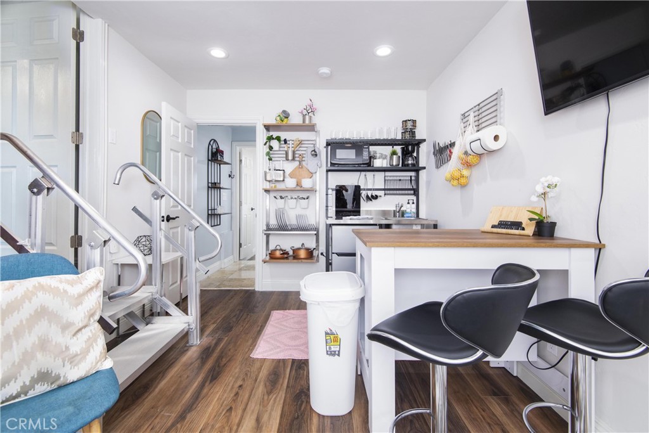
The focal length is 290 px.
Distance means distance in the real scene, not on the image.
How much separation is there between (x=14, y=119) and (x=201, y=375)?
2231mm

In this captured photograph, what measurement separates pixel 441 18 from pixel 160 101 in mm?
2857

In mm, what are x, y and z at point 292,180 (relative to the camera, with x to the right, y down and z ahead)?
(-395, -438, 3568)

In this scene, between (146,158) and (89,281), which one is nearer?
(89,281)

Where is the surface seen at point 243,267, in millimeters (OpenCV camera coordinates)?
(-1449, 909, 5180)

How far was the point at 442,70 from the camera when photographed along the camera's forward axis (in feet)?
10.3

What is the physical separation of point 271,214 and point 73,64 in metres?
2.33

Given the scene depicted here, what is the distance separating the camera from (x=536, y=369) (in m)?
1.73

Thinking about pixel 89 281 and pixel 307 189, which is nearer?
pixel 89 281

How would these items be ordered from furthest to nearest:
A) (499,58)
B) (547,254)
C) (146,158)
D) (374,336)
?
(146,158), (499,58), (547,254), (374,336)

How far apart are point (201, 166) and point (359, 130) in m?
2.49

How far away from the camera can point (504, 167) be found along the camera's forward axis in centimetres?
208

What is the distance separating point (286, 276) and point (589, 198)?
3106 millimetres

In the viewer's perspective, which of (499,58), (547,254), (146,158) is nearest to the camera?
(547,254)

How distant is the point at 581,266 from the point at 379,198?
251cm

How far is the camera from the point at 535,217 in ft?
5.29

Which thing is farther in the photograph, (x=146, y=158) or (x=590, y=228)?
(x=146, y=158)

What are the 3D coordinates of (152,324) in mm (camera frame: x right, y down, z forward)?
(-1298, 818, 2180)

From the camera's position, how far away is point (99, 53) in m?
2.31

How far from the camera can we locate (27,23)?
2133 millimetres

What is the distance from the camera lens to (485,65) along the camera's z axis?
2.33 metres

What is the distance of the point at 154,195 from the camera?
2203mm

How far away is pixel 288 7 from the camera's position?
2.13 m
